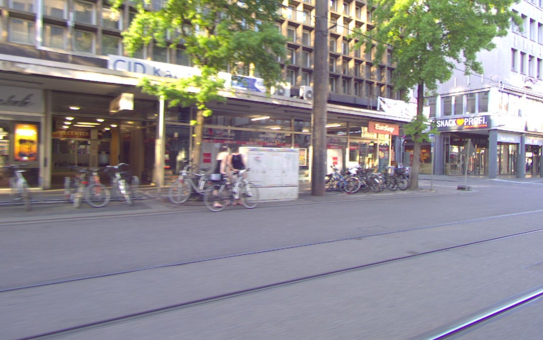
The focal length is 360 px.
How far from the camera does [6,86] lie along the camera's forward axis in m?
11.2

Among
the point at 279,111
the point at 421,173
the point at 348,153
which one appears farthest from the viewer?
the point at 421,173

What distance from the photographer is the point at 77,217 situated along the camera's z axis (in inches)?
298

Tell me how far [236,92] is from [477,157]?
31851 millimetres

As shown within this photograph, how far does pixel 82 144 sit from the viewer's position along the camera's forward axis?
28.9m

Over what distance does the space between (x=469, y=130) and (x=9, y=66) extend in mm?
36433

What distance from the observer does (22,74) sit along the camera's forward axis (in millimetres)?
9937

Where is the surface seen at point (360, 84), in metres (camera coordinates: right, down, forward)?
(5.06, -4.74, 20.40)

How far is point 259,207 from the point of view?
9.41 metres

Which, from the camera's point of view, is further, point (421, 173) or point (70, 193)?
point (421, 173)

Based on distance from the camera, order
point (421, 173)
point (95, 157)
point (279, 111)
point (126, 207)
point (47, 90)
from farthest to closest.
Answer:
point (421, 173) > point (95, 157) > point (279, 111) > point (47, 90) > point (126, 207)

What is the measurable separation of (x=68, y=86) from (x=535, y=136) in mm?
40231

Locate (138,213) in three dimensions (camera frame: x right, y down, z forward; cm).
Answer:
(-308, 96, 820)

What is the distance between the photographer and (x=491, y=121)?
97.8 feet

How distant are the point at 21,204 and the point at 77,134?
22.6m

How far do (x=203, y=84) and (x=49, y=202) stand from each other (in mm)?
4928

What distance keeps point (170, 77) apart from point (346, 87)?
11.4 m

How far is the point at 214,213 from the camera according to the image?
8.61 meters

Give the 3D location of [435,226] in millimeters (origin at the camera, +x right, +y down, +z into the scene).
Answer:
(3679, 1217, 8157)

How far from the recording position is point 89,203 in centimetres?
886

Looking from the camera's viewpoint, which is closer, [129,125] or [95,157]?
[129,125]

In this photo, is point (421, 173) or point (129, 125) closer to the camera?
point (129, 125)

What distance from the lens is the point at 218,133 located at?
16.2 metres
